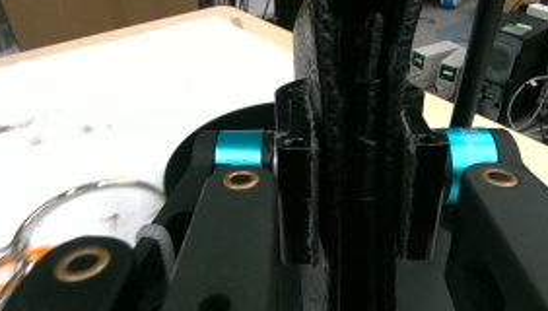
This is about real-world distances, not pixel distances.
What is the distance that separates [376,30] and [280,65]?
38.4 cm

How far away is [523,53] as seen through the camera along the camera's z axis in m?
1.301

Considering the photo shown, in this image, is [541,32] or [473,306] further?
[541,32]

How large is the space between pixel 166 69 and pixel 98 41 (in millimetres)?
145

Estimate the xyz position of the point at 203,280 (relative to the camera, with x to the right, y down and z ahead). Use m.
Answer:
(-0.009, 0.016, 0.055)

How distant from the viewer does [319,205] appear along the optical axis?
0.289 ft

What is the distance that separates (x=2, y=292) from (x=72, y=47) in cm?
36.5

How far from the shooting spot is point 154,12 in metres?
1.826

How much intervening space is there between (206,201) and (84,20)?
1903mm

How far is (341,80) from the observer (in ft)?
0.274

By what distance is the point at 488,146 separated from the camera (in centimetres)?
8.3

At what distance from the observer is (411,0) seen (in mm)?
77

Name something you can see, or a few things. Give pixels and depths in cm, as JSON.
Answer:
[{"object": "folded wallet", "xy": [366, 53], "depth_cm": 8.1}]

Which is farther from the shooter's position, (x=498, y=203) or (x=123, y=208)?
(x=123, y=208)

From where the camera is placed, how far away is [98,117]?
1.249ft

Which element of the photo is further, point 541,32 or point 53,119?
point 541,32

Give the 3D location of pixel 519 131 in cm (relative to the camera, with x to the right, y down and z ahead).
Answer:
(86.2, -8.4, 140.3)

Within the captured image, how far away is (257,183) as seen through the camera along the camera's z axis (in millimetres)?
76
